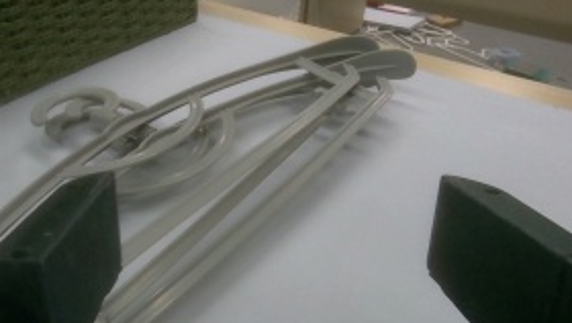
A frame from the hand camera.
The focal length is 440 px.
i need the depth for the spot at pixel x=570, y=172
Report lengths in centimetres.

Estimated at 33.1 centimetres.

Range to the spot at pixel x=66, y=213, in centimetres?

About 7.6 centimetres from the camera.

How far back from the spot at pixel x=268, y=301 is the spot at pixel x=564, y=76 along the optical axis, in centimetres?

Looks like 160.8 centimetres.

